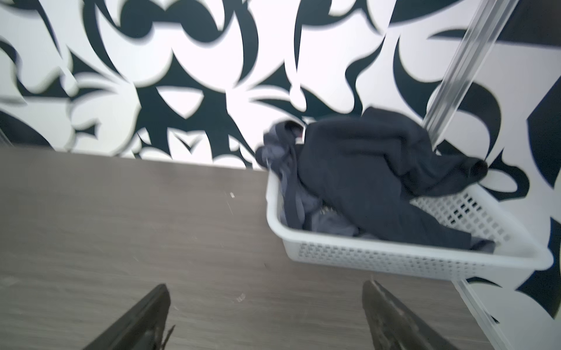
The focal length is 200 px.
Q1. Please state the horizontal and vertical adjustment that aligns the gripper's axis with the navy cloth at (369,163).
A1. right 166 mm, down 44 mm

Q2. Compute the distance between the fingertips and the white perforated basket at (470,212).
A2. 408 mm

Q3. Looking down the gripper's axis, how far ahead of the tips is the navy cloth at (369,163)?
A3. 239 mm

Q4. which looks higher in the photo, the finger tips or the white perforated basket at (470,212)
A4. the white perforated basket at (470,212)

